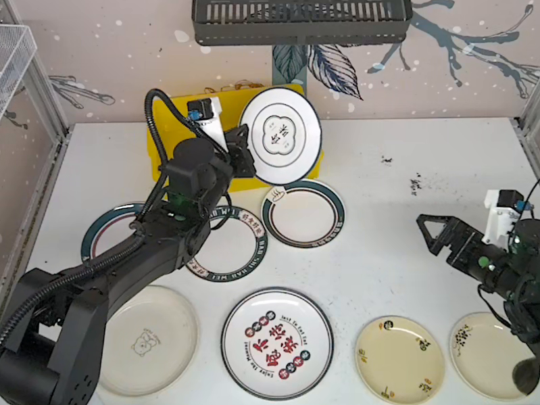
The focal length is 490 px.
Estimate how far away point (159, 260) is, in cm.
61.3
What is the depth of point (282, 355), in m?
0.867
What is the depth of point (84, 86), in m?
1.214
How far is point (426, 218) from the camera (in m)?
0.796
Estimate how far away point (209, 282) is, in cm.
95.2
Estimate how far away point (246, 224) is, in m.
1.049
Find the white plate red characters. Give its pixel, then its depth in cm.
(277, 343), 87.8 cm
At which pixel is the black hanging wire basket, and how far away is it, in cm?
(373, 6), 97.9 cm
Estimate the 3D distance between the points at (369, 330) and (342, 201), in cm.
28.8
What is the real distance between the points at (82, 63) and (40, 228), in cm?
39.3
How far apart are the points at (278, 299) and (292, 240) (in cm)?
13.9
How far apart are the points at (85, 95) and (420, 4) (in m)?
0.822
